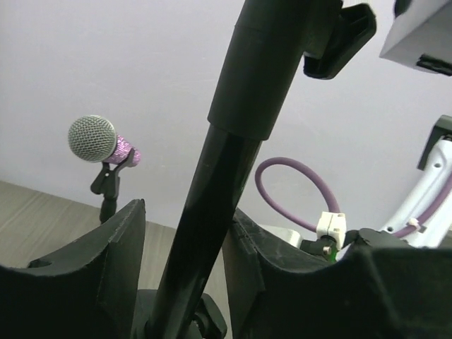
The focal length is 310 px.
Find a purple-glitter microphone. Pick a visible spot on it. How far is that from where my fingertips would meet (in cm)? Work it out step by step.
Where the fingertips would meet: pixel (181, 208), depth ≈ 14.9 cm
Purple-glitter microphone: pixel (97, 145), depth ≈ 31.9 cm
Forward = object depth - fingertip depth = 31.9 - 14.9 = 17.0 cm
Right of the fingertips ≈ -9.0 cm
Down from the fingertips ≈ -4.5 cm
Total distance = √(forward² + right² + down²) = √(17.0² + (-9.0)² + (-4.5)²) = 19.8 cm
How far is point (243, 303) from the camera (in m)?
0.084
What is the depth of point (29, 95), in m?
0.644
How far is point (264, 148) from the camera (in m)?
0.661
